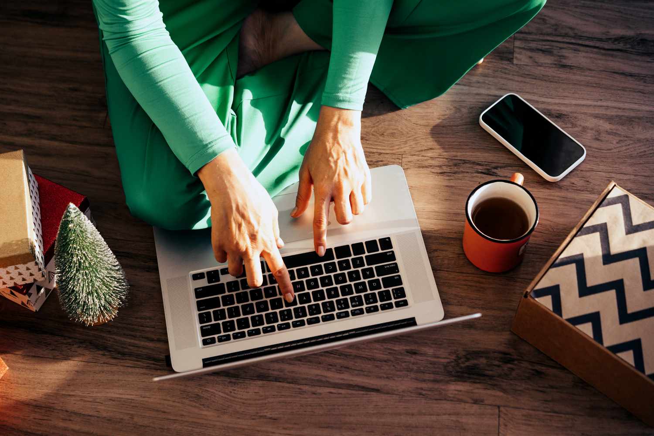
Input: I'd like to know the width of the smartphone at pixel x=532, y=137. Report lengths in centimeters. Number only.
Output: 6.9
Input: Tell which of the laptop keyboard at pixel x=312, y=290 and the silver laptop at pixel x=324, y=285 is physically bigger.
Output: silver laptop
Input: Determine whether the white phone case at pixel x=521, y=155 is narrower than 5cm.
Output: No
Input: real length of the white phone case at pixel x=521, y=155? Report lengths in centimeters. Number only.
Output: 14.9
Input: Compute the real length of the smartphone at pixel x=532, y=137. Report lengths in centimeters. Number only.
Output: 14.8
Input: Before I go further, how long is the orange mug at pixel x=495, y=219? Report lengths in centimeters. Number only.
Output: 13.1
